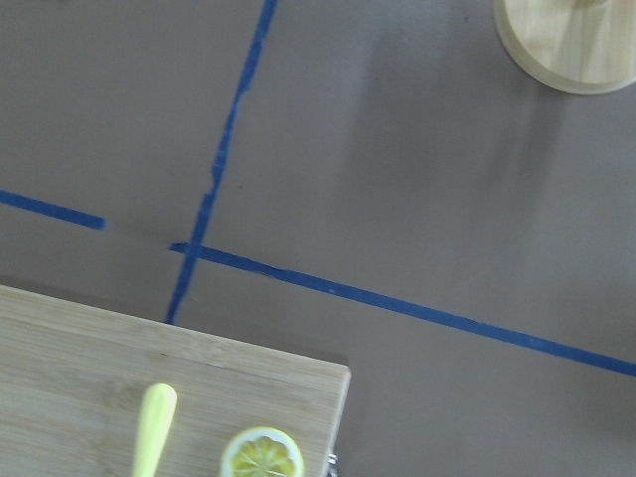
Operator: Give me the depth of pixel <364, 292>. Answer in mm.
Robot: About 362 millimetres from the camera.
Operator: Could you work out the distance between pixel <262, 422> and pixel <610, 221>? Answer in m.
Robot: Estimated: 0.315 metres.
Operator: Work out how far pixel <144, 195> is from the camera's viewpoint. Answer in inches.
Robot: The camera is 14.3 inches from pixel <144, 195>.
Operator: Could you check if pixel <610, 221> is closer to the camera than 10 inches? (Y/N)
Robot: N
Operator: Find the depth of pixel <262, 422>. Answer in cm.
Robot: Maybe 34.1 centimetres.
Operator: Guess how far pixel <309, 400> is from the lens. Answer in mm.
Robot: Approximately 344 millimetres.
